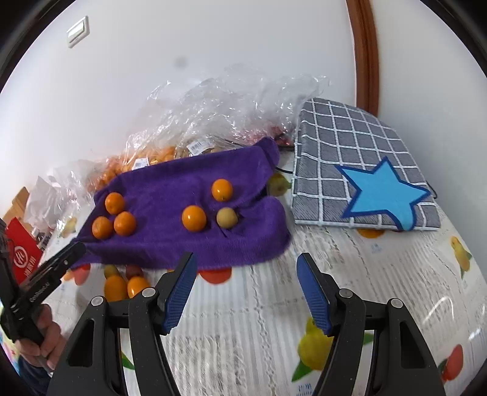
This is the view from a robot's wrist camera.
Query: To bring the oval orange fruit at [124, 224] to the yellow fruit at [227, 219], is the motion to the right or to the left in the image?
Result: right
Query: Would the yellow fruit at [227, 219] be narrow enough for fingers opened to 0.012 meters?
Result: no
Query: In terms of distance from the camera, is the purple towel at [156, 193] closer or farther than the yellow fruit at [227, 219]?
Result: farther
